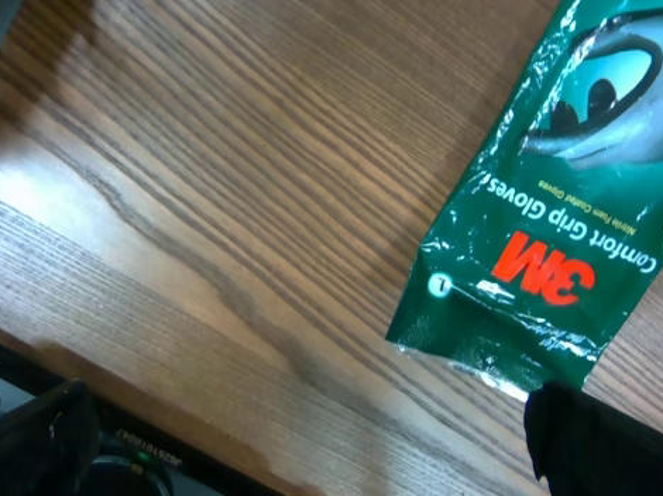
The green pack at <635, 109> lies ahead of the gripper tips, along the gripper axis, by 7 inches.
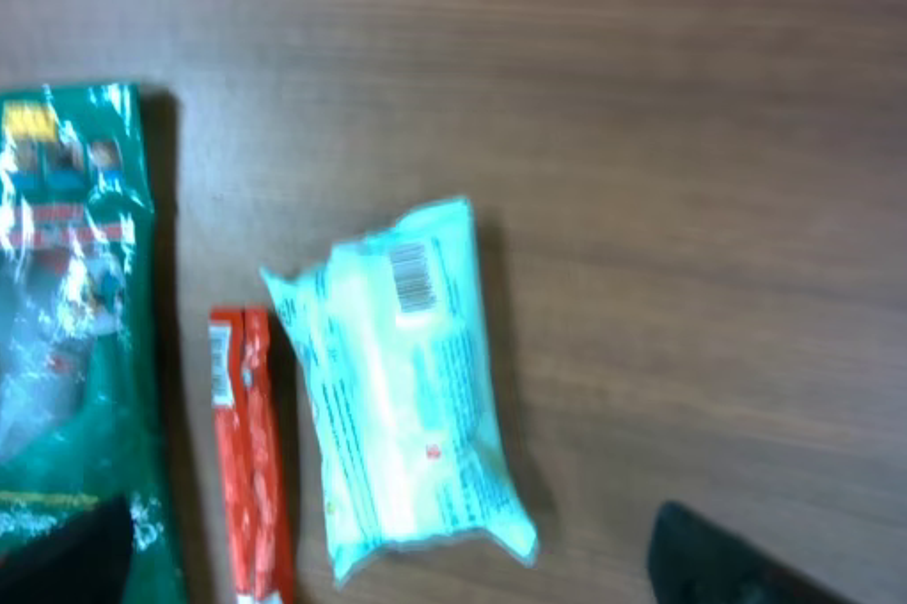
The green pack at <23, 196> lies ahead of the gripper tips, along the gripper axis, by 6 inches.
